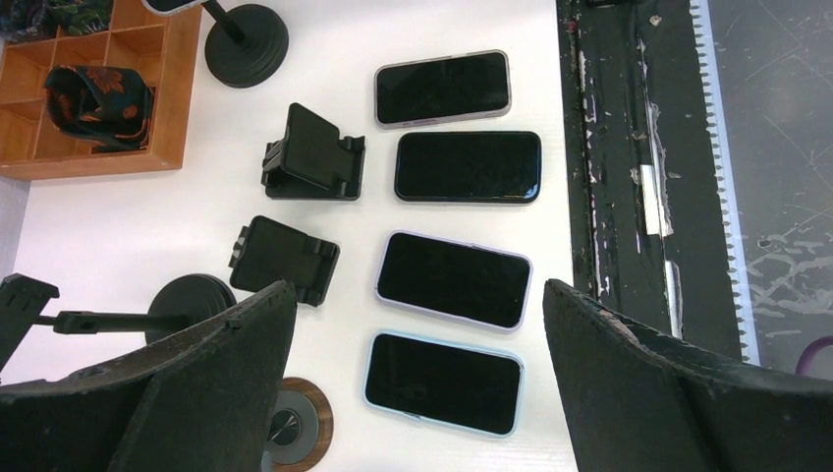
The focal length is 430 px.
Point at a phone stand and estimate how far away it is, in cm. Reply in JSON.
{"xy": [313, 162], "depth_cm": 41.7}
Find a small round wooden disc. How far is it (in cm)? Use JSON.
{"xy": [296, 383], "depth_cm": 44.0}
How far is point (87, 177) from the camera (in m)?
0.557
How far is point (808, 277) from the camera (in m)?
0.365
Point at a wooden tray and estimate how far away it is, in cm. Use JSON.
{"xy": [148, 41], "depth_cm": 54.5}
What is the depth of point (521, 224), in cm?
42.8
